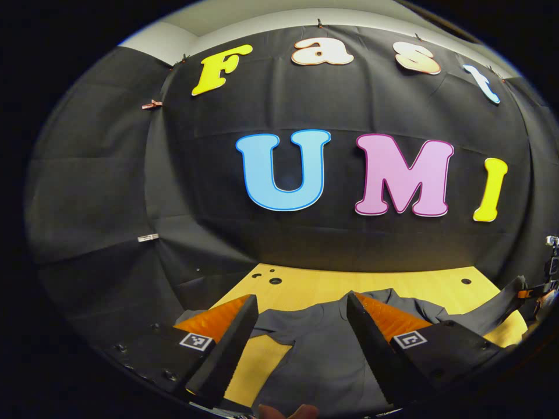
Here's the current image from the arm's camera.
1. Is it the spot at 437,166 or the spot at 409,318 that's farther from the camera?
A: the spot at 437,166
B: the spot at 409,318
A
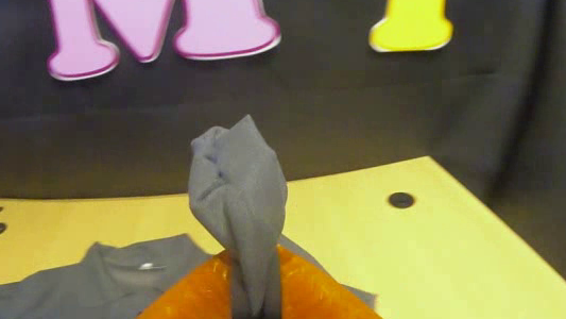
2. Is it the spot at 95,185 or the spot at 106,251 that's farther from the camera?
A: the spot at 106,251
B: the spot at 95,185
B
